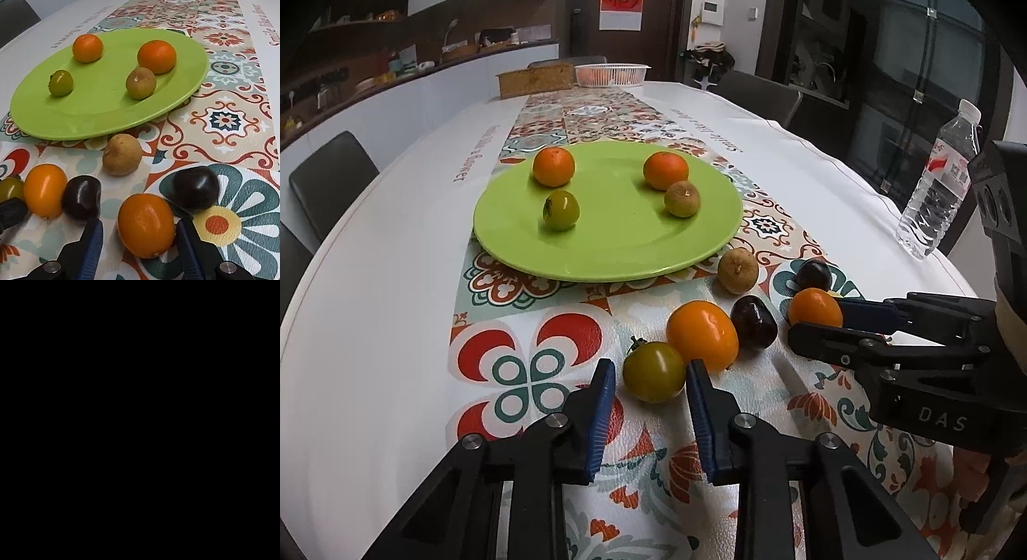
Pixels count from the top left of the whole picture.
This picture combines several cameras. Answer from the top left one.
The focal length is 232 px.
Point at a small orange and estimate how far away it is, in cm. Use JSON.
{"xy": [147, 225], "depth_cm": 10.9}
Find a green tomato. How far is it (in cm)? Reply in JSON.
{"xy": [10, 189], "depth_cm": 14.3}
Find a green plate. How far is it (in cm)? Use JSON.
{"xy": [91, 116], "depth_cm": 19.5}
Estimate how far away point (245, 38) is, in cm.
27.8
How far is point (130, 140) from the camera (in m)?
0.150
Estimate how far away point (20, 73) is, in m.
0.328
